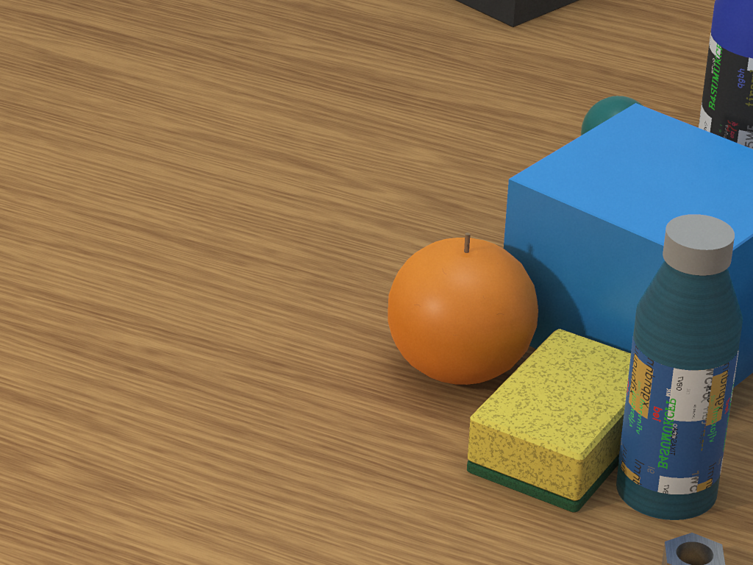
### Along the viewing direction, how far away is the sponge seen at (554, 422)?
103.8 cm.

### Depth reading at the bottle seen at (682, 374)?
99.0 cm.

### Hey, which is nearer the camera, the spot at pixel (721, 391) or the spot at pixel (19, 298)?
The spot at pixel (721, 391).

### What's the as-the-crow-flies distance from the sponge seen at (554, 422) to the bottle seen at (682, 374)?
7.5 cm.

### The spot at pixel (593, 480) is less than 170 cm from camera, true?
Yes.

### What distance is the spot at pixel (546, 416) from the camera at?
104.2 cm.

### Estimate depth: the spot at pixel (470, 379).
109.6 cm.

